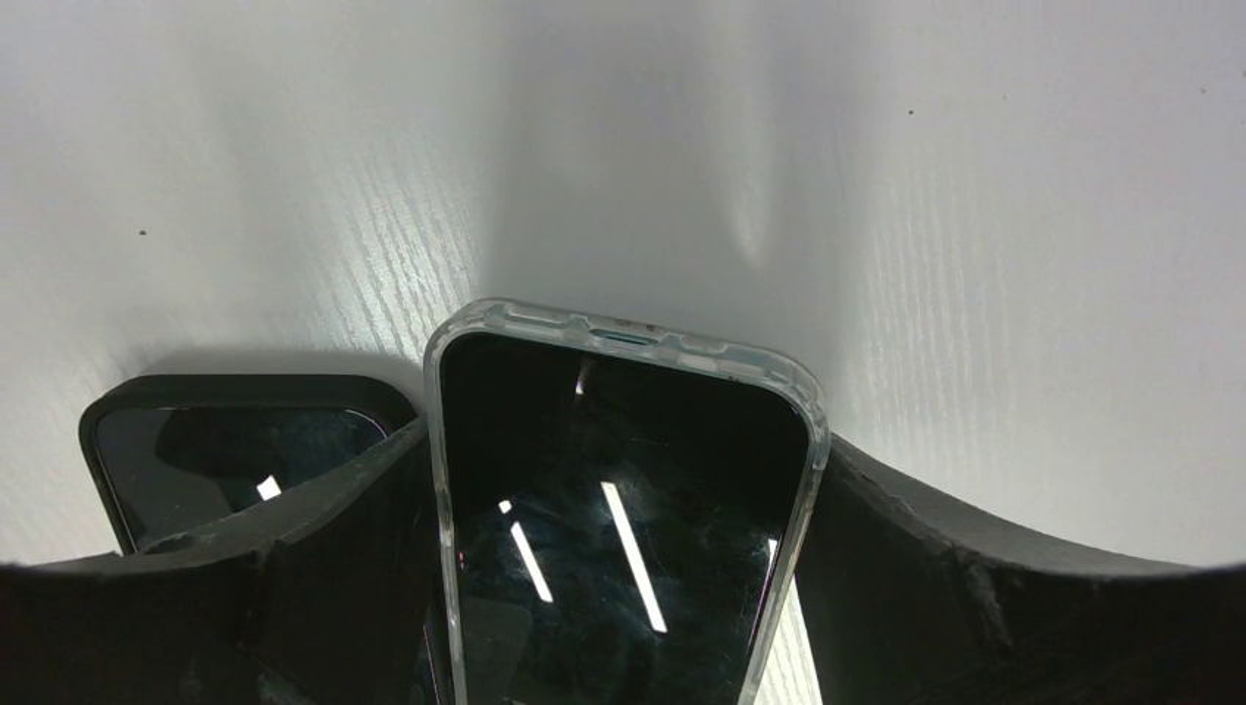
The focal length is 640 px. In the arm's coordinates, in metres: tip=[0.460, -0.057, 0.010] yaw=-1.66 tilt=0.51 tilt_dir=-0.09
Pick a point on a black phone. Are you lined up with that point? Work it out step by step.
Black phone: pixel (625, 461)
Going straight down, the gripper lands at: (613, 425)
Error right in the image ≈ 0.002 m
Error up in the image ≈ 0.010 m, ignoring height (the point only appears below the landing spot because of the viewpoint)
Image right, in the arm's axes = (cos(yaw), sin(yaw)) = (cos(-1.66), sin(-1.66)) = (-0.089, -0.996)
Image up, in the arm's axes = (-sin(yaw), cos(yaw)) = (0.996, -0.089)
Move = error right × image right + error up × image up = 0.002 × (-0.089, -0.996) + 0.010 × (0.996, -0.089) = (0.010, -0.003) m
New position = tip + move = (0.460, -0.057) + (0.010, -0.003) = (0.470, -0.060) m
Distance to move = √(0.010² + (-0.003)²) = 0.010 m
Lined up (within 0.02 m)? 0.010 < 0.02, so yes
